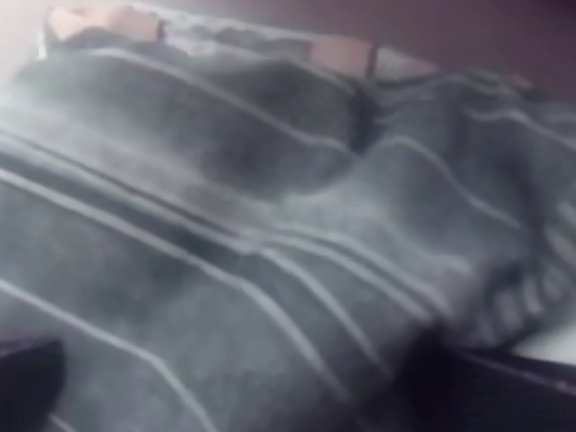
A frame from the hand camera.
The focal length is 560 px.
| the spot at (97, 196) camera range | 4.1 inches |
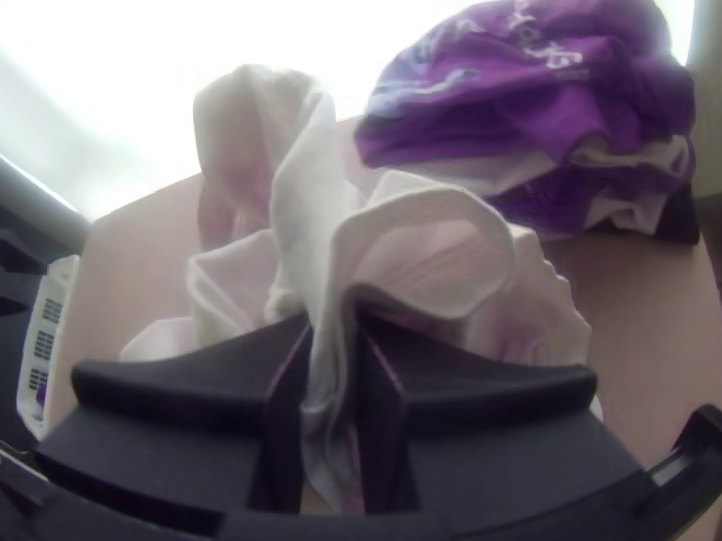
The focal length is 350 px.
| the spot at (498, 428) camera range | 1.7 inches |
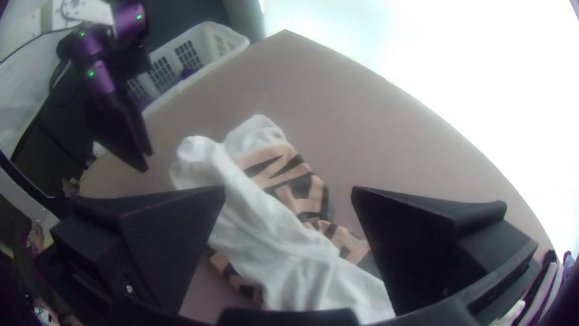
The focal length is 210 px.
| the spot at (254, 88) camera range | 16.2 inches |
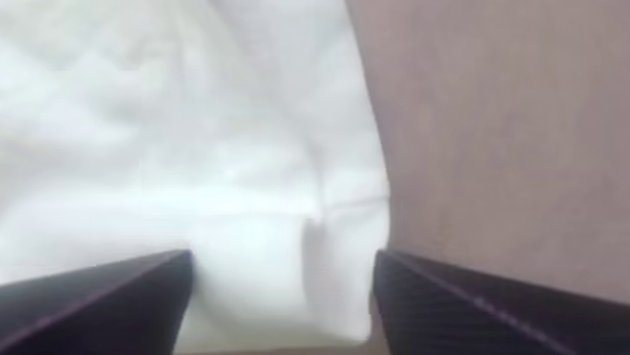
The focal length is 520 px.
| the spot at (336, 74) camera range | 5.1 inches |
